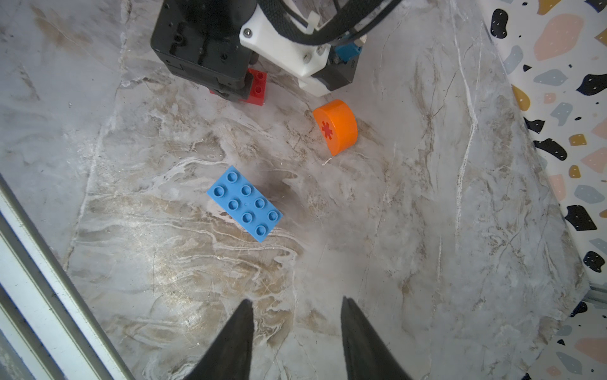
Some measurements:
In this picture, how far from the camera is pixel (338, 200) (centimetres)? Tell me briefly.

Depth: 29.9 cm.

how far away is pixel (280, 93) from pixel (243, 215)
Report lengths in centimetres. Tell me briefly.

Around 17.1 cm, point to point.

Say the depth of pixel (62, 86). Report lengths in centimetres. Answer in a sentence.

Pixel (62, 86) sits about 22.1 cm away.

